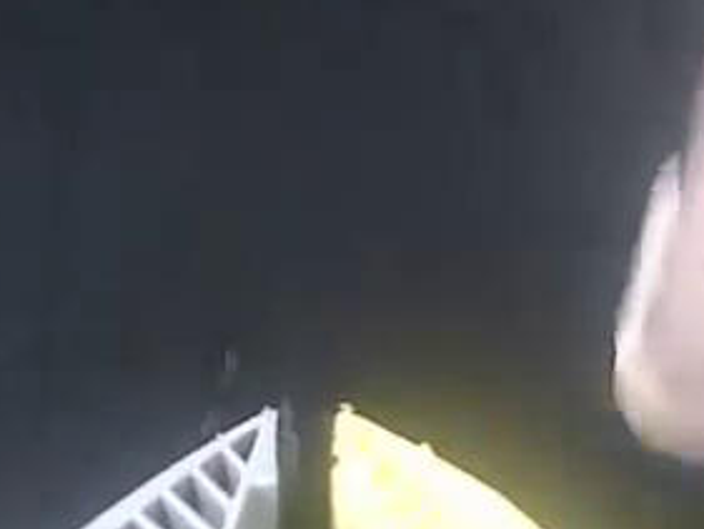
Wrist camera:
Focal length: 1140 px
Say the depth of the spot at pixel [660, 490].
Around 259 millimetres.
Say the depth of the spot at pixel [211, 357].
Around 286 millimetres.
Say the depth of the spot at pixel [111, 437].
Around 277 millimetres.
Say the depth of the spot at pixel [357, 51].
Around 328 millimetres.
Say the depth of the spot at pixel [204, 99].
Around 324 millimetres.
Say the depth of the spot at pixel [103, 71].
Around 332 millimetres.
